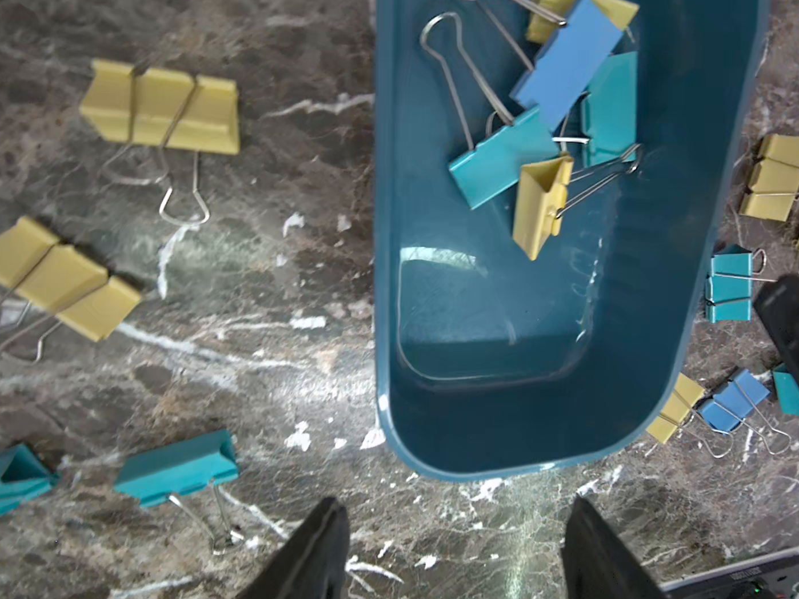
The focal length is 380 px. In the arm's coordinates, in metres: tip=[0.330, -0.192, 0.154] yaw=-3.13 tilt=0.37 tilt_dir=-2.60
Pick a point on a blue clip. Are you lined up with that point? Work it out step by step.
Blue clip: pixel (579, 45)
Where the gripper would land: (378, 324)
Error right in the image ≈ 0.099 m
Error up in the image ≈ 0.133 m
Image right, in the arm's axes = (cos(yaw), sin(yaw)) = (cos(-3.13), sin(-3.13)) = (-1.000, -0.012)
Image up, in the arm's axes = (-sin(yaw), cos(yaw)) = (0.012, -1.000)
Move = error right × image right + error up × image up = 0.099 × (-1.000, -0.012) + 0.133 × (0.012, -1.000) = (-0.097, -0.134) m
New position = tip + move = (0.330, -0.192) + (-0.097, -0.134) = (0.233, -0.326) m
Distance to move = √((-0.097)² + (-0.134)²) = 0.165 m
Lined up (within 0.02 m)? 0.165 ≥ 0.02, so no
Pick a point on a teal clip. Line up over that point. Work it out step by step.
Teal clip: pixel (487, 169)
Where the gripper would land: (378, 324)
Error right in the image ≈ 0.056 m
Error up in the image ≈ 0.080 m
Image right, in the arm's axes = (cos(yaw), sin(yaw)) = (cos(-3.13), sin(-3.13)) = (-1.000, -0.012)
Image up, in the arm's axes = (-sin(yaw), cos(yaw)) = (0.012, -1.000)
Move = error right × image right + error up × image up = 0.056 × (-1.000, -0.012) + 0.080 × (0.012, -1.000) = (-0.055, -0.081) m
New position = tip + move = (0.330, -0.192) + (-0.055, -0.081) = (0.275, -0.273) m
Distance to move = √((-0.055)² + (-0.081)²) = 0.098 m
Lined up to begin with (within 0.02 m)? 0.098 ≥ 0.02, so no
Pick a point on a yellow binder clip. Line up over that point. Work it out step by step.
Yellow binder clip: pixel (42, 271)
Where the gripper would land: (378, 324)
Error right in the image ≈ -0.138 m
Error up in the image ≈ 0.042 m
Image right, in the arm's axes = (cos(yaw), sin(yaw)) = (cos(-3.13), sin(-3.13)) = (-1.000, -0.012)
Image up, in the arm's axes = (-sin(yaw), cos(yaw)) = (0.012, -1.000)
Move = error right × image right + error up × image up = -0.138 × (-1.000, -0.012) + 0.042 × (0.012, -1.000) = (0.139, -0.040) m
New position = tip + move = (0.330, -0.192) + (0.139, -0.040) = (0.469, -0.232) m
Distance to move = √(0.139² + (-0.040)²) = 0.145 m
Lined up to begin with (within 0.02 m)? 0.145 ≥ 0.02, so no
